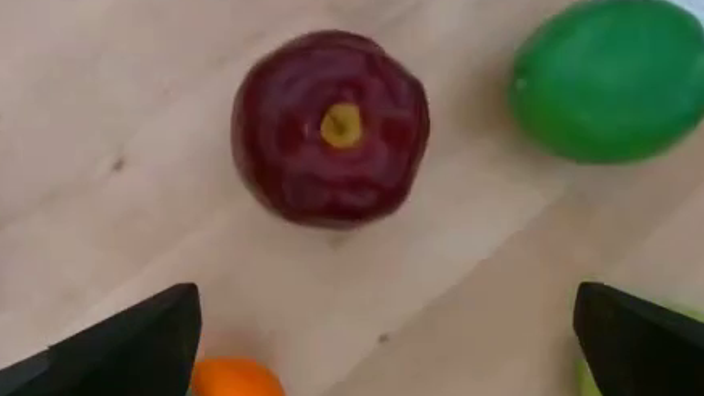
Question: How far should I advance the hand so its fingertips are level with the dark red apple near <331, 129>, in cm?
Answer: About 5.5 cm along the axis.

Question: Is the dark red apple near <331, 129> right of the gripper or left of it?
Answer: Looks like left.

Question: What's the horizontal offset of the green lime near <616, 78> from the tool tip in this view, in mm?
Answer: That's 91 mm to the right.

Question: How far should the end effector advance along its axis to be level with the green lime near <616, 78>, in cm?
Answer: 9.9 cm.

